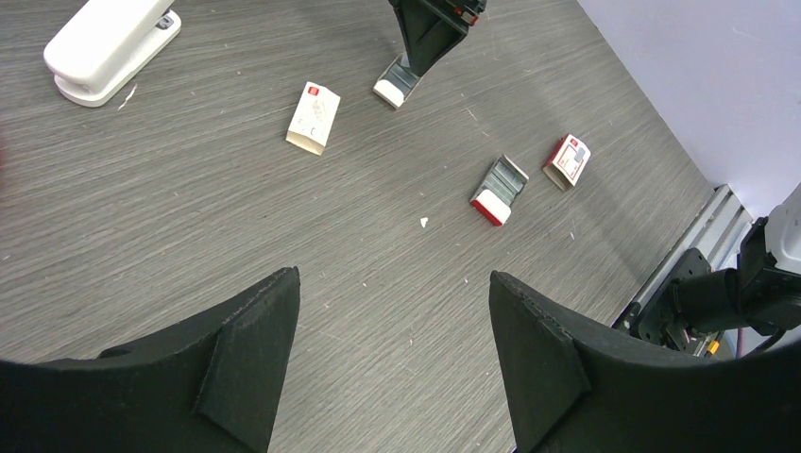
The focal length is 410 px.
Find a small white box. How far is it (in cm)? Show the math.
Location: (313, 120)
Edge pixels: (295, 112), (332, 124)
Size in the image = √((332 − 295)² + (124 − 112)²) = 39 px
Real size ≈ 3.0 cm
Depth = focal length × real size ÷ size in the image = 410 × 3.0 ÷ 39 = 31.5 cm
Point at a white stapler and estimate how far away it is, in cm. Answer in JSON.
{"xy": [118, 32], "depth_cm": 25.7}
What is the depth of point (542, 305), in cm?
10.4
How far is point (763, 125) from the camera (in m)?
0.59
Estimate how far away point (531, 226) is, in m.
0.42
